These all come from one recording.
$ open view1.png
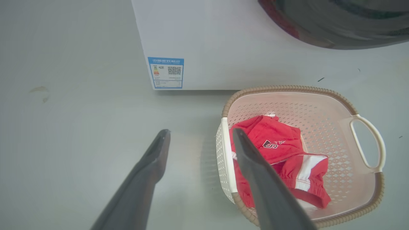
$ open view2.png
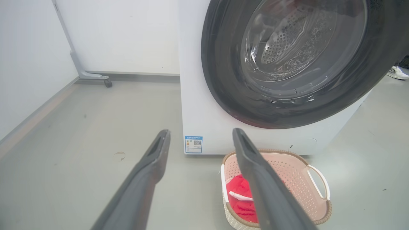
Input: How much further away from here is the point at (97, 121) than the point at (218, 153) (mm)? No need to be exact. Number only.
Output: 172
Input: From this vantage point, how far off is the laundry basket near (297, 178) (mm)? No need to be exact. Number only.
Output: 552
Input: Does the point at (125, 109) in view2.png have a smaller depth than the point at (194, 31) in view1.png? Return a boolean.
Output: false
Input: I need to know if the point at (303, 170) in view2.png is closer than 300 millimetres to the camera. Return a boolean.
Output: false
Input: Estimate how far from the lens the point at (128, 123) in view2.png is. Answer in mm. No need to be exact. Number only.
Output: 853
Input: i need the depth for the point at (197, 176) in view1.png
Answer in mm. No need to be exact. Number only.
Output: 374
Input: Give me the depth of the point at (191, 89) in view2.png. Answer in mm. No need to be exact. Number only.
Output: 461
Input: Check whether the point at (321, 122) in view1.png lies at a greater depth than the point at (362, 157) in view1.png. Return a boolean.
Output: true
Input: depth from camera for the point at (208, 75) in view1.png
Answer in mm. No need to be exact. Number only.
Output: 362
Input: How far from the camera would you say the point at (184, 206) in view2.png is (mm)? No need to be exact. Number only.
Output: 544
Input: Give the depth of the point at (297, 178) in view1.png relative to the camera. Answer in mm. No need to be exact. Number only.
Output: 286
